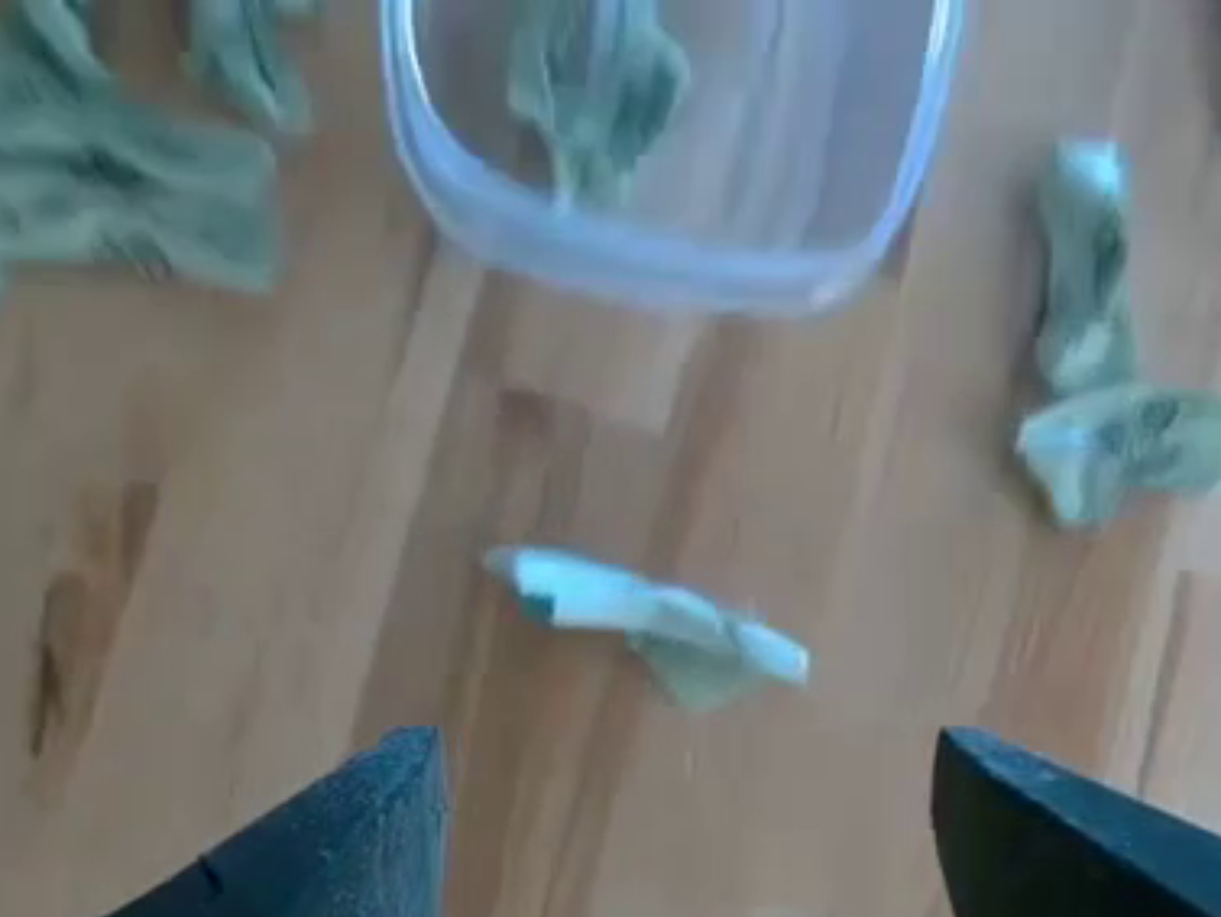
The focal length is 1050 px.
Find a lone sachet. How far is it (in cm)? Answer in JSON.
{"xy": [652, 623], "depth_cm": 19.5}
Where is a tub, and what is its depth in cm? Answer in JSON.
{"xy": [665, 163], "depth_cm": 21.5}
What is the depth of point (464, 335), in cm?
20.3
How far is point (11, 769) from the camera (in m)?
0.179
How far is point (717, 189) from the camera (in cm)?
21.8
